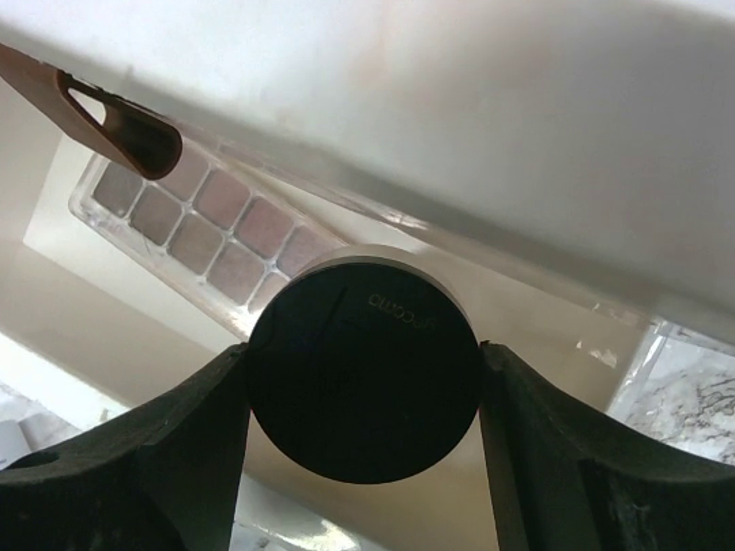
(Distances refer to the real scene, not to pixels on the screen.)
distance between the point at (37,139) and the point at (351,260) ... 6 in
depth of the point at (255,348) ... 5 in
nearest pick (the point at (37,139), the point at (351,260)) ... the point at (351,260)
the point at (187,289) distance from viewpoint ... 8 in
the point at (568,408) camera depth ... 4 in
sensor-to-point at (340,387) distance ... 5 in
